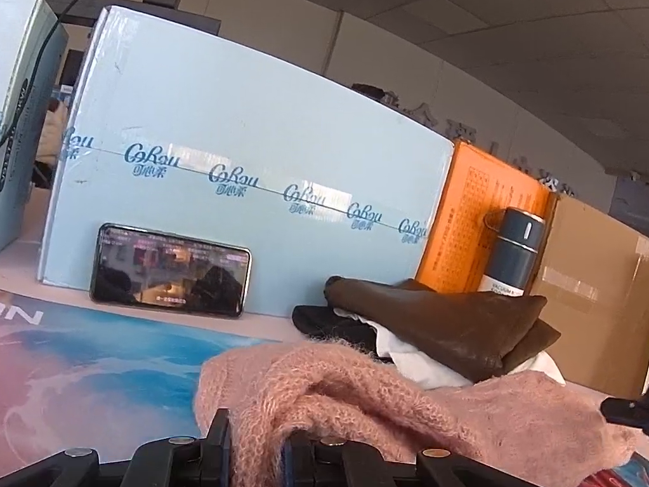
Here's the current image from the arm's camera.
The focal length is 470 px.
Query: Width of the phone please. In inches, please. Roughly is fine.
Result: 3 inches
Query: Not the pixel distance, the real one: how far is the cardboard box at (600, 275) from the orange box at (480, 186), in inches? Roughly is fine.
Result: 11 inches
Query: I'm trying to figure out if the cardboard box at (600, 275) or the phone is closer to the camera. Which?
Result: the phone
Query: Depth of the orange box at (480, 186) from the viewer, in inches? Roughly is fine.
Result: 24 inches
